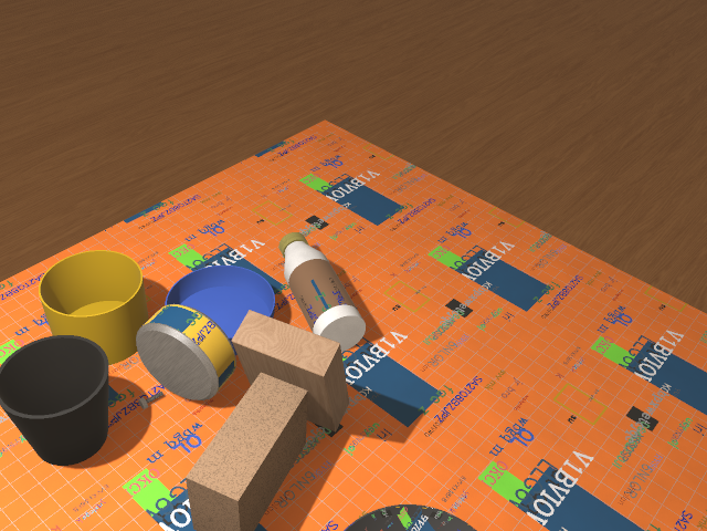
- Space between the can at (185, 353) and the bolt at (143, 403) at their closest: 5 mm
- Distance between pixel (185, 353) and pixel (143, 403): 71 mm
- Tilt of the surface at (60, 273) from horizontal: 89 deg
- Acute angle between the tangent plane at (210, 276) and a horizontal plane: 84 deg
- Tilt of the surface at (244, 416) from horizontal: 0 deg
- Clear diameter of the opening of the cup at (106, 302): 86 mm
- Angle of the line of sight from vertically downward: 49 deg
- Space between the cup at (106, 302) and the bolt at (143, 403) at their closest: 55 mm
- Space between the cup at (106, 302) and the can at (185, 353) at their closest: 23 mm
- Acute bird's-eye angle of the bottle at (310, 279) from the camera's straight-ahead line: 26 deg
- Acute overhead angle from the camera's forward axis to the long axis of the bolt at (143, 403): 46 deg
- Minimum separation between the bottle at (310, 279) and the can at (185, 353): 83 mm
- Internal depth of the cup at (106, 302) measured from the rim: 63 mm
